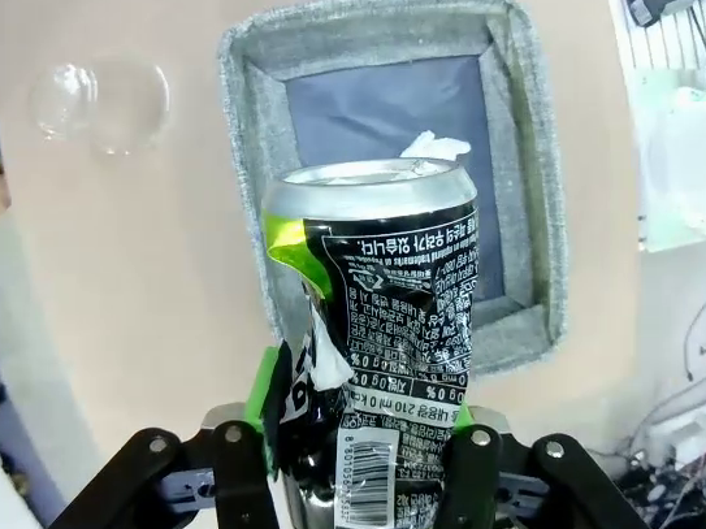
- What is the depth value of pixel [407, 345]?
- 10.2 centimeters.
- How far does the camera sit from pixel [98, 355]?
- 43.0 centimeters.
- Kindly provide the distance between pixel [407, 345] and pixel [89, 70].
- 40.1 centimeters.
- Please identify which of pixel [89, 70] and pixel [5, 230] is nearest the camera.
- Pixel [89, 70].
